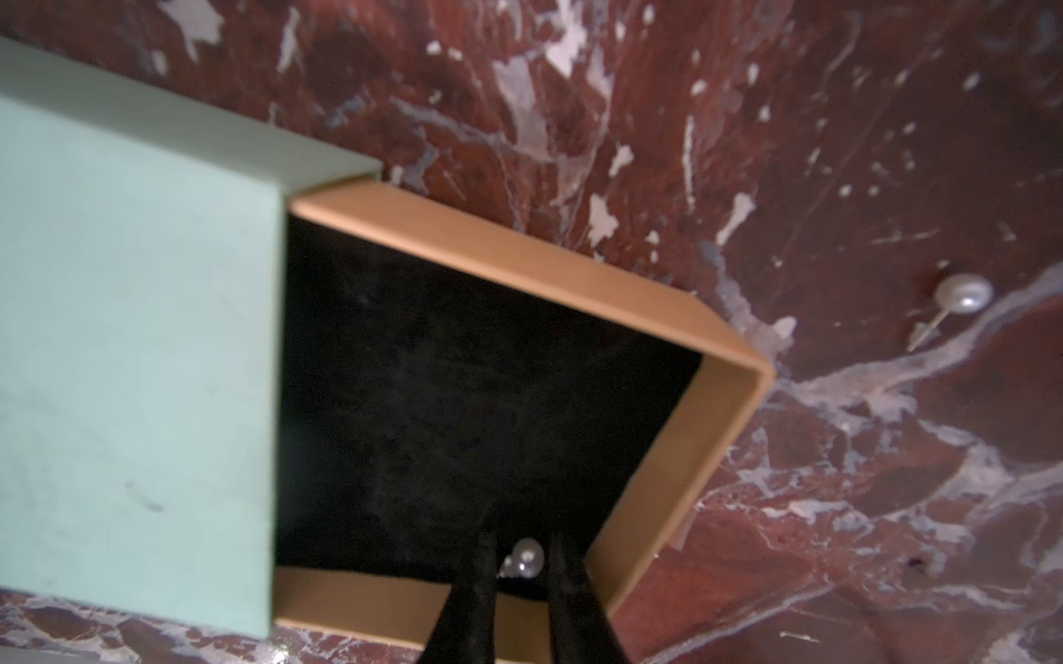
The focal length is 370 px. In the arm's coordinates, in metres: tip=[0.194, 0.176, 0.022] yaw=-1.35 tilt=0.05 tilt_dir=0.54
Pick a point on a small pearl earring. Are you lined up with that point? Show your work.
Small pearl earring: at (527, 557)
Spot straight below the gripper: (522, 547)
Offset right in the image ≈ 0.001 m
Offset up in the image ≈ 0.001 m
Image right, in the arm's axes = (cos(yaw), sin(yaw)) = (cos(-1.35), sin(-1.35)) = (0.219, -0.976)
Image up, in the arm's axes = (-sin(yaw), cos(yaw)) = (0.976, 0.219)
Move = offset right * image right + offset up * image up = 0.001 * (0.219, -0.976) + 0.001 * (0.976, 0.219) = (0.001, -0.001) m
Target = tip + move = (0.194, 0.176) + (0.001, -0.001) = (0.195, 0.175) m
Length of the move = sqrt(0.001^2 + (-0.001)^2) = 0.001 m
Lined up (within 0.02 m)? 0.001 < 0.02, so yes
